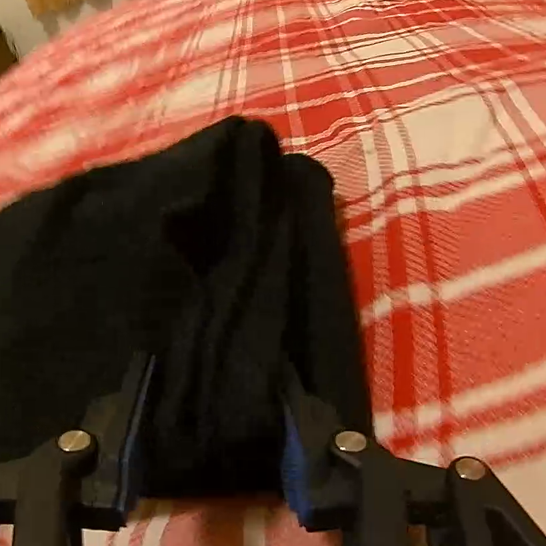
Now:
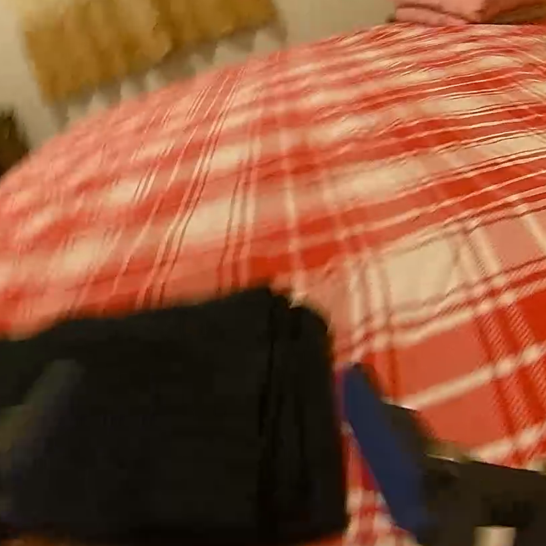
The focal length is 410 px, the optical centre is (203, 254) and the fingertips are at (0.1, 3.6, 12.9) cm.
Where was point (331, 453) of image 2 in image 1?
[347, 352]
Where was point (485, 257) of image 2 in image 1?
[528, 116]
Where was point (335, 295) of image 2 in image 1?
[345, 155]
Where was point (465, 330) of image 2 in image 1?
[517, 197]
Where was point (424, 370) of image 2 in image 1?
[469, 244]
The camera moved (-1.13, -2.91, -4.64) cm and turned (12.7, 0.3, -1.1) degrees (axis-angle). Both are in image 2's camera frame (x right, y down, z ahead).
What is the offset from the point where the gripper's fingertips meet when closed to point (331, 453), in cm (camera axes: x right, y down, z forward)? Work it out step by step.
In image 1: (347, 352)
Lens distortion: too large to triangulate
Estimated depth ≈ 14.6 cm
Right of the camera ≈ 5.2 cm
Down from the camera ≈ 8.0 cm
From the fingertips = (right, down, depth) − fingertips = (5.2, 8.0, 14.6) − (0.1, 3.6, 12.9) = (5.1, 4.4, 1.7) cm
Would the fingertips close on that exact spot? no
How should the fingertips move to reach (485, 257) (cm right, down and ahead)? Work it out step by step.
In image 1: (528, 116)
Lens distortion: too large to triangulate
Estimated depth ≈ 19.5 cm
Right of the camera ≈ 16.1 cm
Down from the camera ≈ 0.1 cm
From the fingertips = (right, down, depth) − fingertips = (16.1, 0.1, 19.5) − (0.1, 3.6, 12.9) = (16.0, -3.5, 6.6) cm
Would the fingertips close on that exact spot? no
